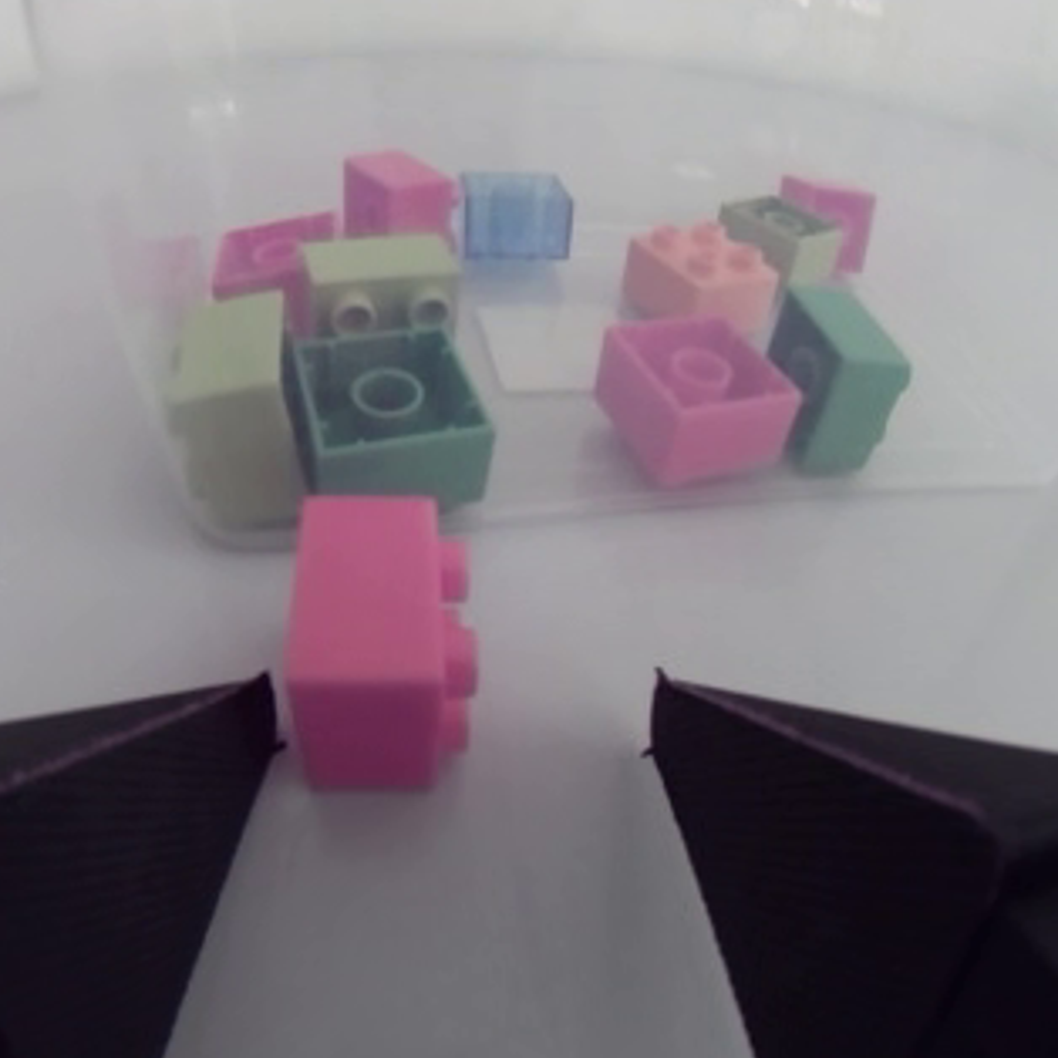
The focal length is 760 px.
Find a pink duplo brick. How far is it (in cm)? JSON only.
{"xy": [368, 638], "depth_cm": 9.1}
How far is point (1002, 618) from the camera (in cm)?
13.9
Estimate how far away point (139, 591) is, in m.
0.13
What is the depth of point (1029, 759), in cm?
5.0
